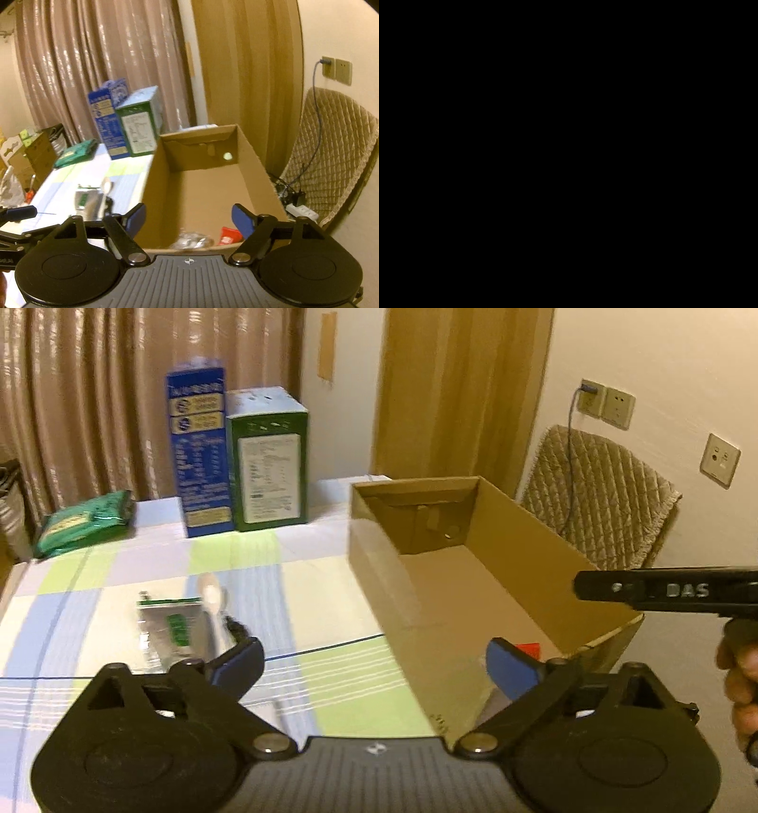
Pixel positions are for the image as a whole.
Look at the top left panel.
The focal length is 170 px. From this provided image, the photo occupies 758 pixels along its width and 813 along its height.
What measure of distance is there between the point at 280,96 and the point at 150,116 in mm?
606

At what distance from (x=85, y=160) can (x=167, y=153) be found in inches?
18.11

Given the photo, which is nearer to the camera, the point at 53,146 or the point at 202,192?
the point at 202,192

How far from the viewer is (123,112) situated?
1.808 feet

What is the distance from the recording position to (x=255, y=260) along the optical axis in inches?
2.20

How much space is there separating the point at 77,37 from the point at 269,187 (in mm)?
1820

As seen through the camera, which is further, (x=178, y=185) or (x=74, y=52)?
(x=74, y=52)

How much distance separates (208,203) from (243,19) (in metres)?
0.715

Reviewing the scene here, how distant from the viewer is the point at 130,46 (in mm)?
1213

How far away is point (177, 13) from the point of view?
106.4cm

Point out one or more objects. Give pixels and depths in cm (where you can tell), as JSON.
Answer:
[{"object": "red packet", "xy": [228, 236], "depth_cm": 32.0}, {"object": "table", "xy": [59, 189], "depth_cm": 55.8}, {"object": "clear crinkled wrapper", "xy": [192, 240]}, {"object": "quilted chair", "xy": [331, 154], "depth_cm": 50.8}, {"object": "power strip", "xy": [302, 210], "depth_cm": 64.5}]

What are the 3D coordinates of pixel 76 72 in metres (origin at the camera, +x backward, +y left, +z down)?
(-1.264, 1.057, -0.855)

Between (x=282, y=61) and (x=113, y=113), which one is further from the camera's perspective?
(x=282, y=61)

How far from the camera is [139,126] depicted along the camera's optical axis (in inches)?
23.08

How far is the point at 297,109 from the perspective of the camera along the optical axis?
756 millimetres

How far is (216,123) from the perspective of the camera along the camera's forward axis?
786mm

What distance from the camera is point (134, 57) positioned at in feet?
4.164

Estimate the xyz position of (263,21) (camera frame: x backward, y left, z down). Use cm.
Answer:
(-51.6, -31.8, -60.2)
